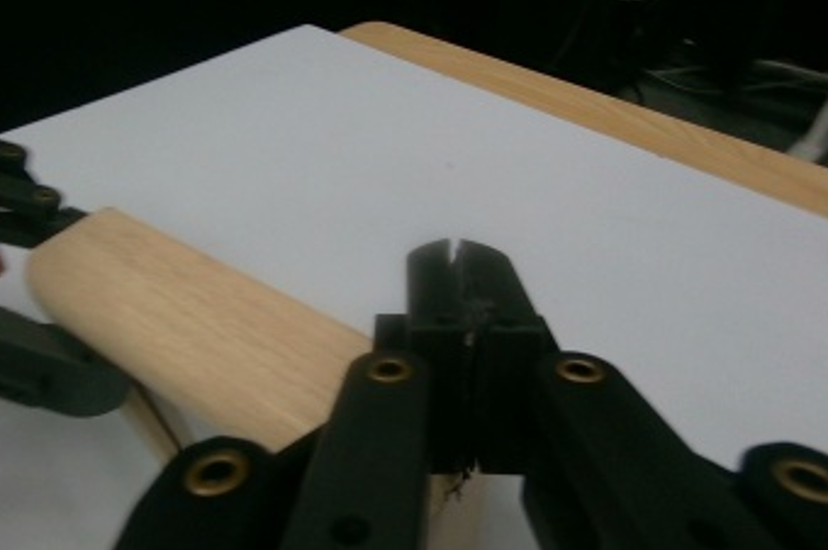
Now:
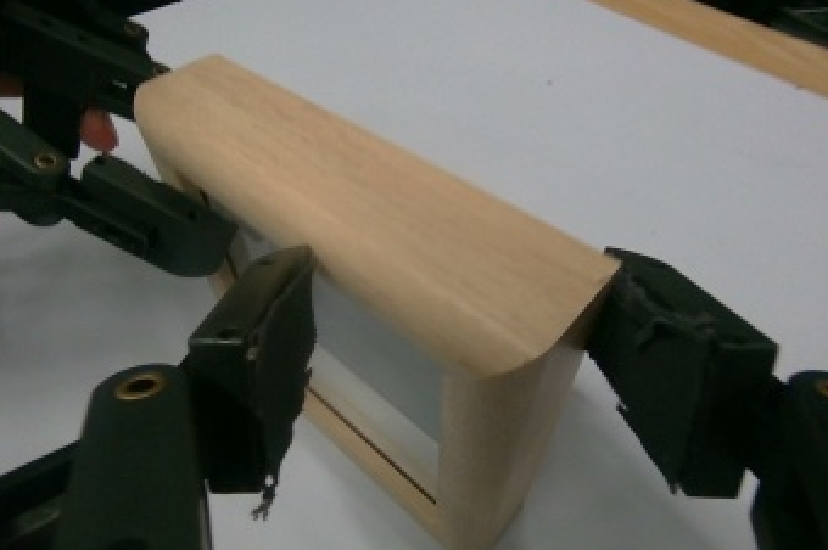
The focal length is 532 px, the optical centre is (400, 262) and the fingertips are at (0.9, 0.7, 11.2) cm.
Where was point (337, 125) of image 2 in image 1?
[233, 279]
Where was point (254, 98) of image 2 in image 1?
[149, 256]
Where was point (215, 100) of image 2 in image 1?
[109, 263]
